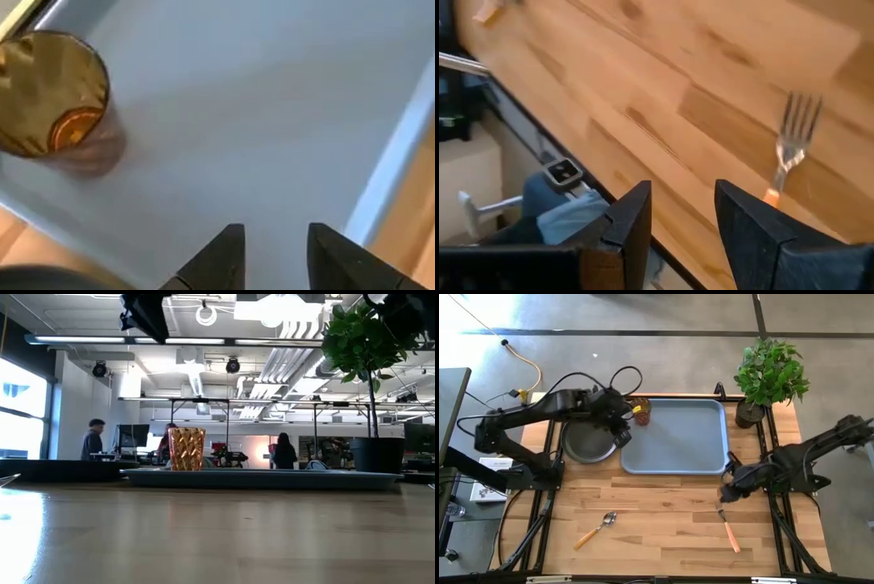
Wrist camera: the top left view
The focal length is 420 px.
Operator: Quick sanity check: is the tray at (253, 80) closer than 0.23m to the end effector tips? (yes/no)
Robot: No
